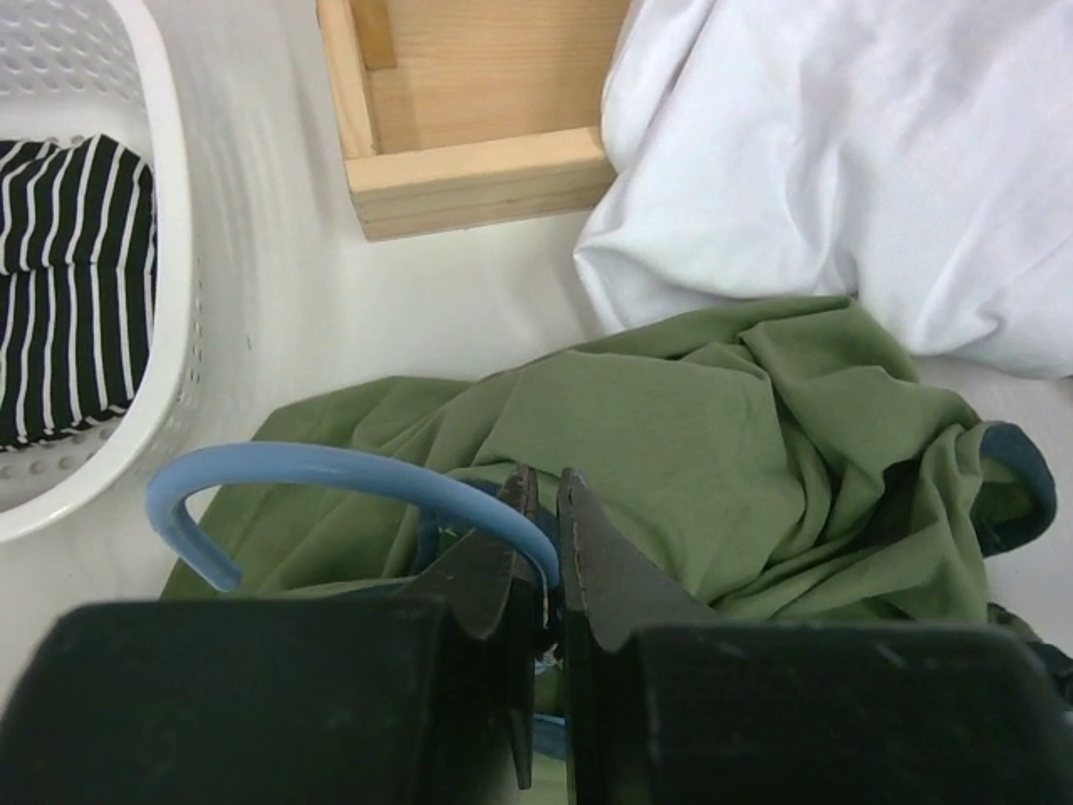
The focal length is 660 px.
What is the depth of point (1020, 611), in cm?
32.8
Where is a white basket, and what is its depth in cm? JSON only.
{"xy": [84, 62], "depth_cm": 29.2}
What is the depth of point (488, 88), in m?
0.350
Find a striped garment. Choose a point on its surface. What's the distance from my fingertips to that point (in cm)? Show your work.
Where the fingertips would meet: at (549, 488), depth ≈ 14.9 cm
Striped garment: at (76, 205), depth ≈ 27.3 cm
Ahead = object depth - fingertip depth = 27.3 - 14.9 = 12.4 cm
Right of the fingertips ≈ -19.9 cm
Down from the fingertips ≈ -10.3 cm
Distance = √(ahead² + right² + down²) = √(12.4² + (-19.9)² + (-10.3)²) = 25.6 cm
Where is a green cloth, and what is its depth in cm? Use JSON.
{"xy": [765, 445], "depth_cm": 26.2}
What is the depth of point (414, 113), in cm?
34.3
